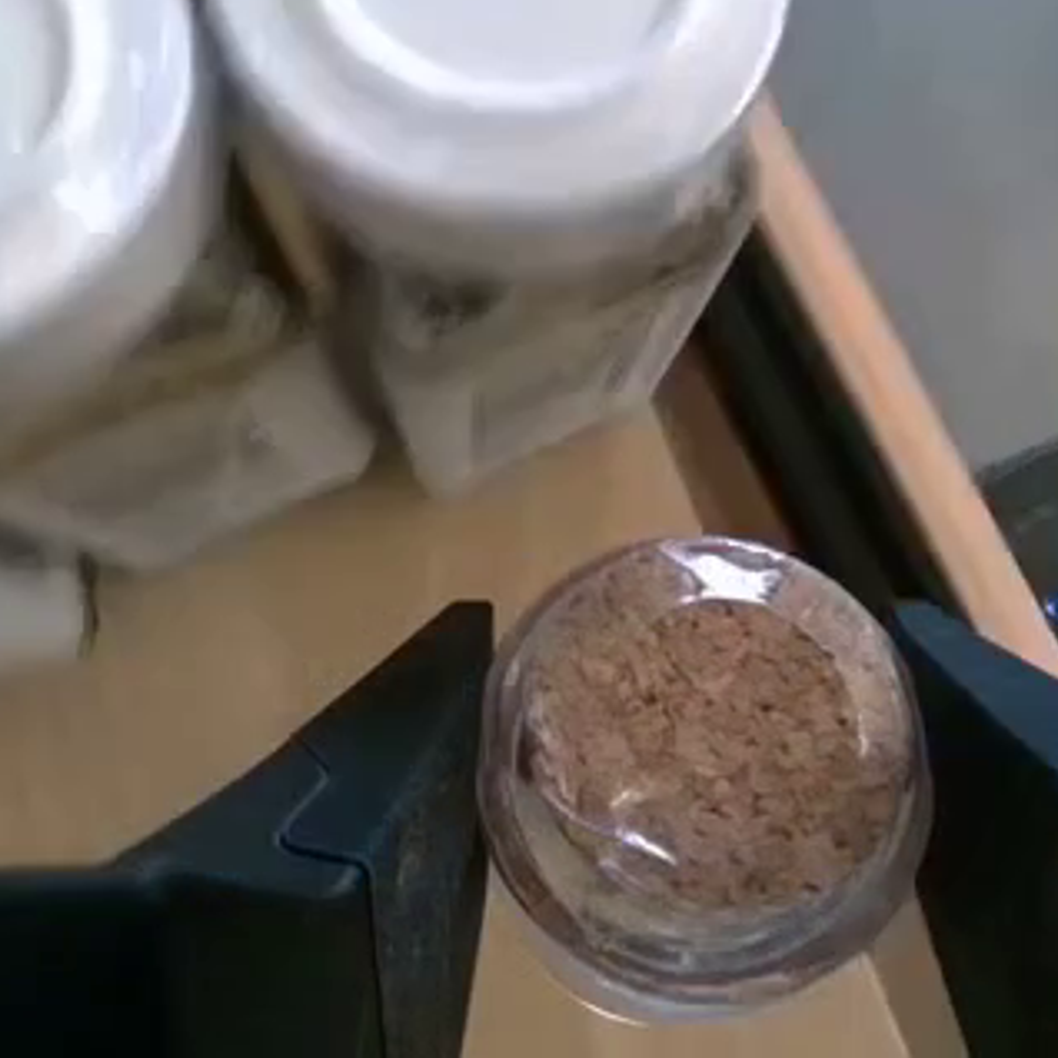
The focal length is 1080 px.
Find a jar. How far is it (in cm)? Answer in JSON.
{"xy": [706, 776], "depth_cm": 8.6}
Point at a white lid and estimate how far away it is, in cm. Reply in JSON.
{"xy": [497, 21], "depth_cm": 8.3}
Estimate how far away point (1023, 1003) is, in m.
0.07
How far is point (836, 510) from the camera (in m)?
0.21
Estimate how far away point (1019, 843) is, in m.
0.07
